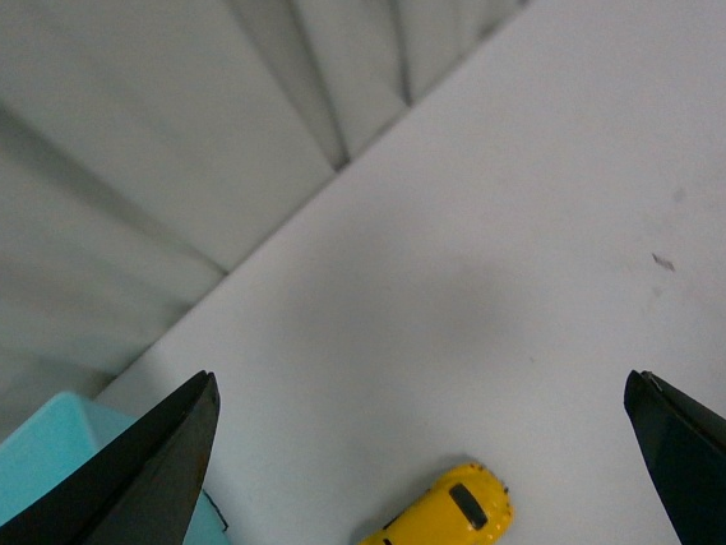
(1) How far back from the lens is point 521,305?
Solution: 36.4 centimeters.
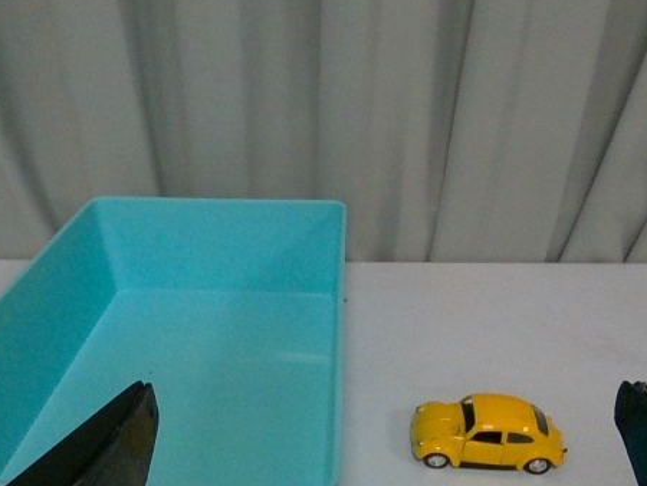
(2) How far back from the lens is point 23,456?
Solution: 39.6 centimeters.
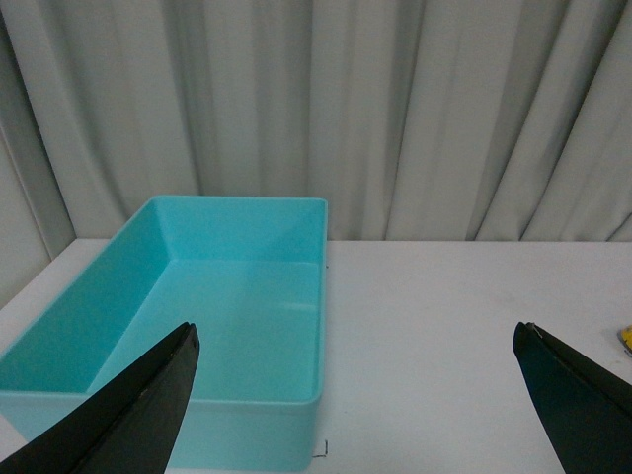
(3) How far back from the lens is point 413,397?
Solution: 38.4 centimeters.
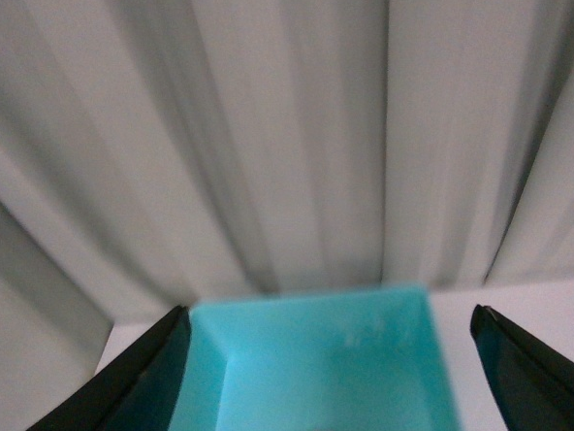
(4) How far back from the lens is point 125,146?
Solution: 31.0 centimeters.
